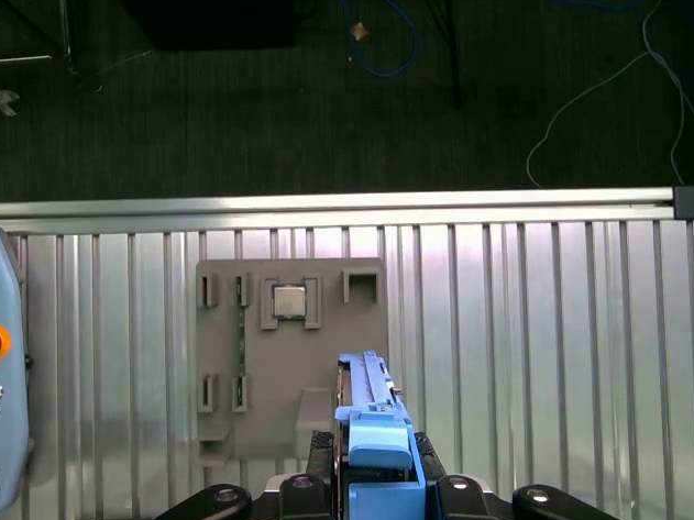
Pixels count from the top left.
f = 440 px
Q: camera to the spot at (68, 333) distance pls
[A] 1.5 feet
[B] 0.8 feet
A: [A] 1.5 feet
Q: Which is farther from the spot the photo was taken from, the spot at (348, 92) or the grey fixture at (270, 373)?
[A] the spot at (348, 92)
[B] the grey fixture at (270, 373)
A: [A] the spot at (348, 92)
Q: what depth is the spot at (569, 143) at
[A] 3.1 feet
[B] 4.4 feet
[C] 6.2 feet
A: [B] 4.4 feet
Q: Depth reading at the spot at (455, 467)?
[A] 0.8 feet
[B] 1.6 feet
A: [B] 1.6 feet
Q: Depth estimate for the spot at (466, 114), please.
[A] 8.1 feet
[B] 14.8 feet
[C] 4.4 feet
A: [C] 4.4 feet
Q: What depth would a depth sensor at the camera report for the spot at (207, 163)?
[A] 2.3 feet
[B] 4.3 feet
A: [B] 4.3 feet
Q: How far from the camera would you say the spot at (25, 41) is?
[A] 4.1 feet
[B] 2.3 feet
A: [A] 4.1 feet
